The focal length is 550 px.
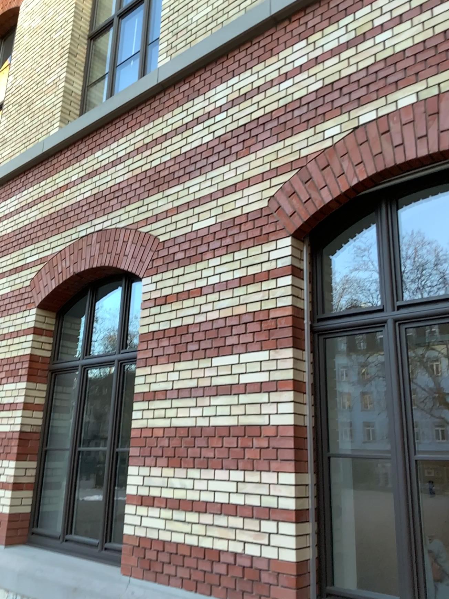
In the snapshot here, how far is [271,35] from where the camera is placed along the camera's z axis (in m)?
4.35

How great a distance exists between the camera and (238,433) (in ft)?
12.1

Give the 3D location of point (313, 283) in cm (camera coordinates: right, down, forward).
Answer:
(67, -12, 412)

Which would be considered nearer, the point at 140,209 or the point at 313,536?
the point at 313,536

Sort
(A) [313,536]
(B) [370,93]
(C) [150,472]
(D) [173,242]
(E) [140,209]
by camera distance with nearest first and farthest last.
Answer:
(A) [313,536]
(B) [370,93]
(C) [150,472]
(D) [173,242]
(E) [140,209]

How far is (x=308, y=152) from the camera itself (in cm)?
383

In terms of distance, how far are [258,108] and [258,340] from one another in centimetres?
185

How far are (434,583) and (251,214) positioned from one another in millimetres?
3012

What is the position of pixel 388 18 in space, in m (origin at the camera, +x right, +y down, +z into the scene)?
(1.09, -1.88, 3.64)

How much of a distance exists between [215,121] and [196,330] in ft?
5.90

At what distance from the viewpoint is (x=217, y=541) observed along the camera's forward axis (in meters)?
3.57

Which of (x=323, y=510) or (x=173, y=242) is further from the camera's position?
(x=173, y=242)

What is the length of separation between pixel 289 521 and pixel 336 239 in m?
1.91

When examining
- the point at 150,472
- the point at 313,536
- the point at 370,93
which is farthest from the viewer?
the point at 150,472

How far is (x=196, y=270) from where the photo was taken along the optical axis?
427cm

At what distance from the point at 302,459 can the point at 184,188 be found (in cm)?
243

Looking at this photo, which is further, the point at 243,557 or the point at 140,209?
the point at 140,209

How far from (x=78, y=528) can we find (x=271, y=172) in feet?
11.3

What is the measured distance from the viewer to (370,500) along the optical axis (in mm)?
3839

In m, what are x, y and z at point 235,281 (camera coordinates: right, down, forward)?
(0.08, -0.13, 4.00)

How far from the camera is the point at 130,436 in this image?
172 inches

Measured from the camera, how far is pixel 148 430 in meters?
4.25

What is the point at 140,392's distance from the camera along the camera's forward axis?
173 inches
